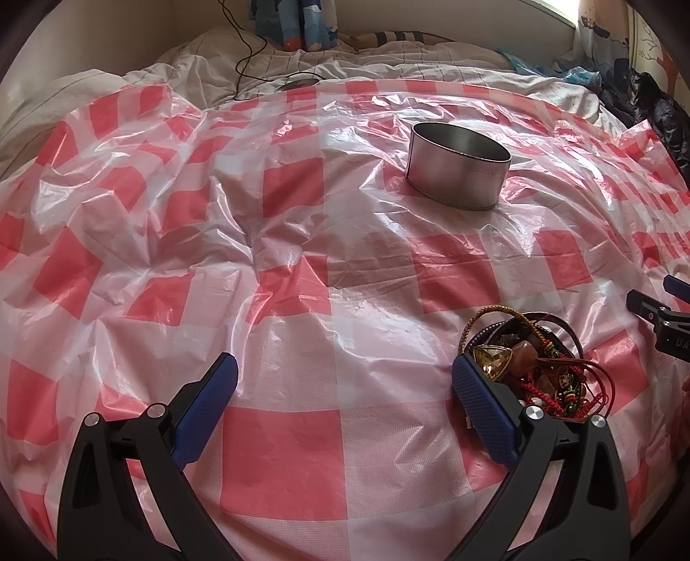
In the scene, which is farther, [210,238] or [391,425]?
[210,238]

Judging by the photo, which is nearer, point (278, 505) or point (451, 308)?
point (278, 505)

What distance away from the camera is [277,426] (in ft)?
0.361

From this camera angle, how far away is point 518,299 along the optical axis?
0.152m

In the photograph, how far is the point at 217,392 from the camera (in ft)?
0.302

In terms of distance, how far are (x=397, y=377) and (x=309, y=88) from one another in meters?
0.518

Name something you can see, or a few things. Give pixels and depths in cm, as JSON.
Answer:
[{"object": "round metal tin", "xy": [456, 171], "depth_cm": 18.7}, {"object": "red-and-white checked plastic sheet", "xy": [280, 457], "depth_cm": 10.0}]

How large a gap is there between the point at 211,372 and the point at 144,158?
286mm

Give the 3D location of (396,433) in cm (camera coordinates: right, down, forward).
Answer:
(2.5, 7.0, 10.7)

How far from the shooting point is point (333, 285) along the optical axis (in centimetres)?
17.3

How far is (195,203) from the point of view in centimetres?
21.9

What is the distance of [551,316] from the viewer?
118 millimetres

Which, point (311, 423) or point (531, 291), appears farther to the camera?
point (531, 291)

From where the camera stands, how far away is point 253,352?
13.5 cm

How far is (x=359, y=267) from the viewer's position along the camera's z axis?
6.91 inches

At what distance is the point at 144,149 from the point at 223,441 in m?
0.337

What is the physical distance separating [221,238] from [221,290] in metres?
0.057

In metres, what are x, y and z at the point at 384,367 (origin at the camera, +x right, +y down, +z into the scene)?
(0.022, 0.044, 0.130)
